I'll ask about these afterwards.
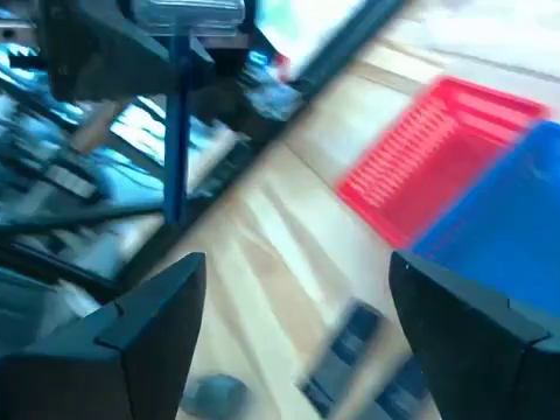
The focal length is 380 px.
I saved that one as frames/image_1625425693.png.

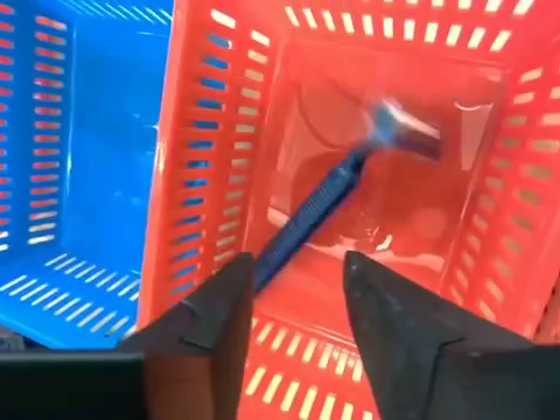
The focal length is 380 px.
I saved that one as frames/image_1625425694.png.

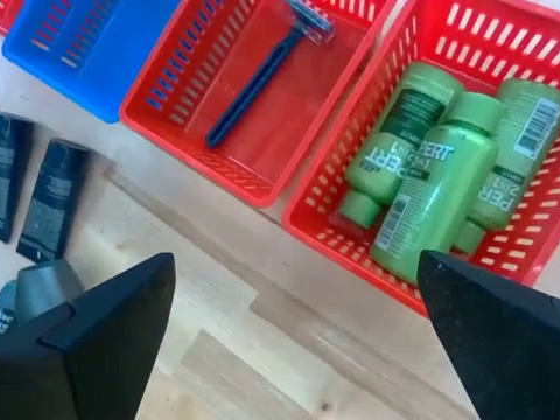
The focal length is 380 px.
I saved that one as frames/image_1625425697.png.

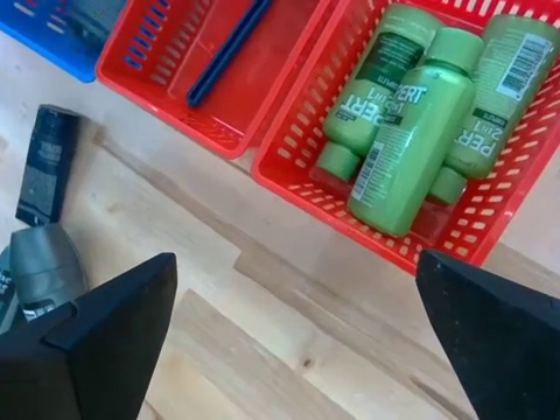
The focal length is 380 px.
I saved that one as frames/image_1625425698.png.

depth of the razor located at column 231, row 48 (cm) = 25
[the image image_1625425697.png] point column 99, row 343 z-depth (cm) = 7
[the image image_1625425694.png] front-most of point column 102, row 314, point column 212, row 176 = point column 212, row 176
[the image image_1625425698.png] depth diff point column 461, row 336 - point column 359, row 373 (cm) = -14
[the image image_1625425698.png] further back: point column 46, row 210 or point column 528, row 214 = point column 46, row 210
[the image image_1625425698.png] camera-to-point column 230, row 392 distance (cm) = 25
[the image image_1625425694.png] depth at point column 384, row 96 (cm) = 15
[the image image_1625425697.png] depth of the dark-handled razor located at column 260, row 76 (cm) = 26
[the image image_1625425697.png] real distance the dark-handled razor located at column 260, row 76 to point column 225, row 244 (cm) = 12
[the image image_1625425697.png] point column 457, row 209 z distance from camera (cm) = 19
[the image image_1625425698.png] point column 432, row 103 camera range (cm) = 17
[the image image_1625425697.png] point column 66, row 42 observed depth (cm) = 28
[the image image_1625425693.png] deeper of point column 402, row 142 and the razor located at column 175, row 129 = point column 402, row 142
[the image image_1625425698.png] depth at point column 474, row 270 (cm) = 9
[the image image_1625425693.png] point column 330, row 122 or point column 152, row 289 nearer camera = point column 152, row 289
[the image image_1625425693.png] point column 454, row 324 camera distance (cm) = 8
